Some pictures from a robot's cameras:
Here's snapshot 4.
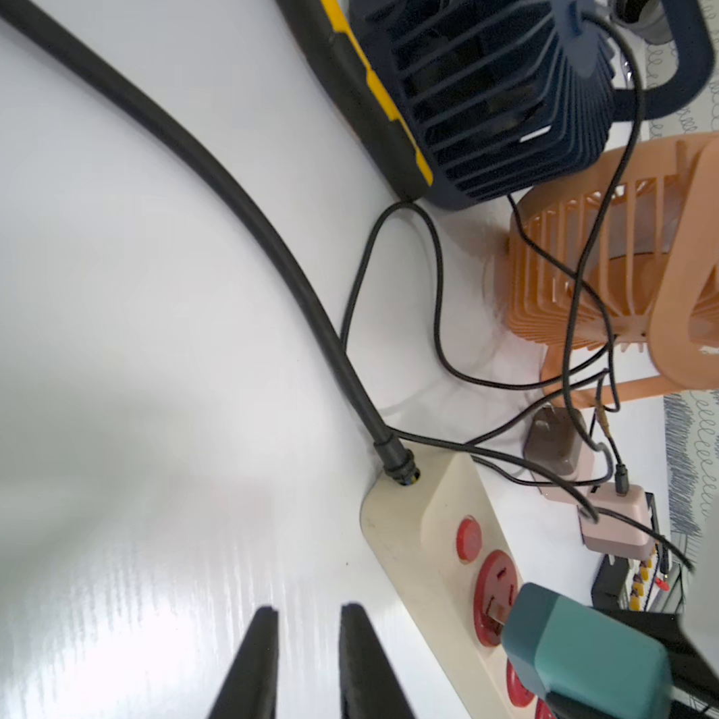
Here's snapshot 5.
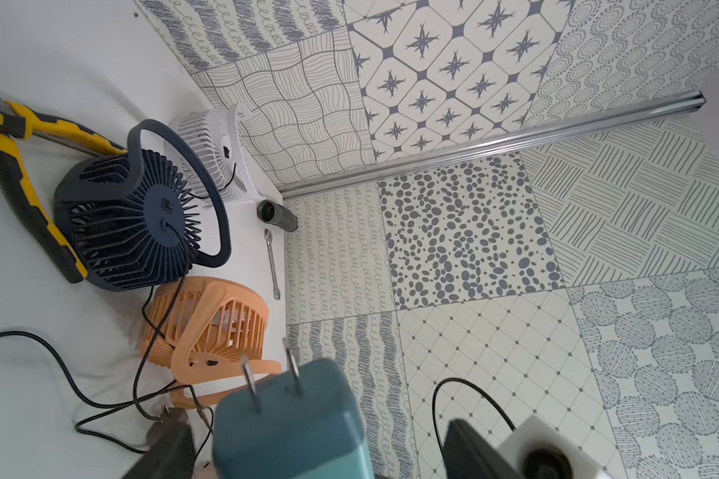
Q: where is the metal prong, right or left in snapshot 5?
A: left
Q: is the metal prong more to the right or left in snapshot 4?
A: right
